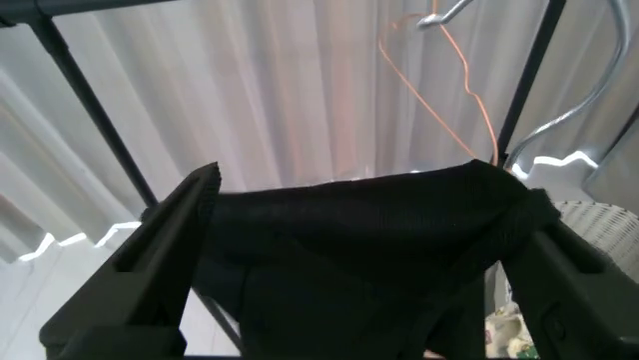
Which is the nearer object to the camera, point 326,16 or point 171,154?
point 326,16

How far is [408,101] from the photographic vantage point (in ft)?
4.307

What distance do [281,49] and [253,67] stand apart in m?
0.114

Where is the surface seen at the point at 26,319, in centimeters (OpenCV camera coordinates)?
(-114.6, 54.2, 126.1)

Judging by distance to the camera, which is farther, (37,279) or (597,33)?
(37,279)

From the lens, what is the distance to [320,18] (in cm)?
101.9

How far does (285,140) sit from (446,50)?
0.711 m

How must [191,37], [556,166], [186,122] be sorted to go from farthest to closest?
[556,166] > [186,122] > [191,37]

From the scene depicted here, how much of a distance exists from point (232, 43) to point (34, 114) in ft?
2.398

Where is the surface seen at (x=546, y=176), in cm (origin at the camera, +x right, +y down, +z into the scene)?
(113.1, -2.5, 158.5)

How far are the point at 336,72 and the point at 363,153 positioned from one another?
16.77 inches

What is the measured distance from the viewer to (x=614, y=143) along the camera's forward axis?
1.443 metres

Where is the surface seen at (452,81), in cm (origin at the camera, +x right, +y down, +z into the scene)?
(53.8, -39.8, 128.3)

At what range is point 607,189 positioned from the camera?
144.9 cm

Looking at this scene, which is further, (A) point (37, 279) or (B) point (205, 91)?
(A) point (37, 279)

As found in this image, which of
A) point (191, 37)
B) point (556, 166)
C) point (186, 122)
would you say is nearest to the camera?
point (191, 37)

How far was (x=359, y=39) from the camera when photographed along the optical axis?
1.099 m

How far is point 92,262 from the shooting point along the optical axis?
1433 mm

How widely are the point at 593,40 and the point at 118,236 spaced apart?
6.922 ft

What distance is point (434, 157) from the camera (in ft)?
5.178

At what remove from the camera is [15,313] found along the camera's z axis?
1.280 metres

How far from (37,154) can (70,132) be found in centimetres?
17.1

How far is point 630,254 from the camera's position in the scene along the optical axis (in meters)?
0.877
